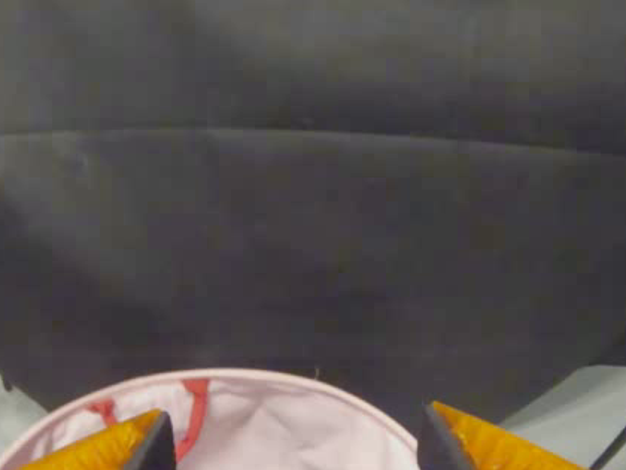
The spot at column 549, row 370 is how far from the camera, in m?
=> 0.80 meters
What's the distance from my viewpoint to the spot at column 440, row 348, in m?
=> 0.70 meters
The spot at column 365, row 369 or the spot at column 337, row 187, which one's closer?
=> the spot at column 337, row 187
